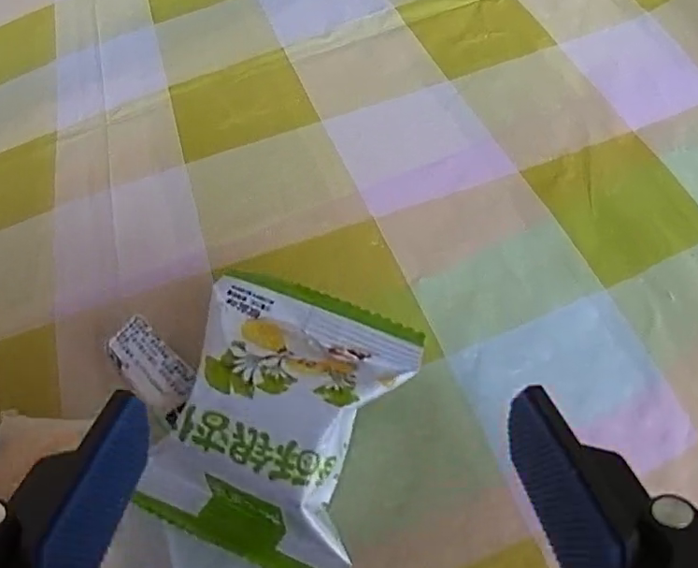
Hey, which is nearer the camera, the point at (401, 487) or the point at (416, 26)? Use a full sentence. Measured from the camera, the closer of the point at (401, 487) and the point at (416, 26) is the point at (401, 487).
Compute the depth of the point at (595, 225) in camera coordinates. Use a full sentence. From where the picture was taken, the point at (595, 225) is about 18.2 centimeters away.
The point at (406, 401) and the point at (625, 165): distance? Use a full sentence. The actual distance between the point at (406, 401) and the point at (625, 165) is close to 12.3 centimeters.
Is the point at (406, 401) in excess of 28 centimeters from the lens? No.
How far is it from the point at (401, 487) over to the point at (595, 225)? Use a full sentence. The distance separating the point at (401, 487) and the point at (595, 225) is roughly 10.8 centimeters.
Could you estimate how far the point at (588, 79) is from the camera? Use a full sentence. The camera sees the point at (588, 79) at a depth of 21.9 centimeters.
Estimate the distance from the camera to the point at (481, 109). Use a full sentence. Looking through the camera, the point at (481, 109) is about 21.6 centimeters away.
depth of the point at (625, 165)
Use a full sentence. Looking through the camera, the point at (625, 165) is about 19.5 centimeters away.
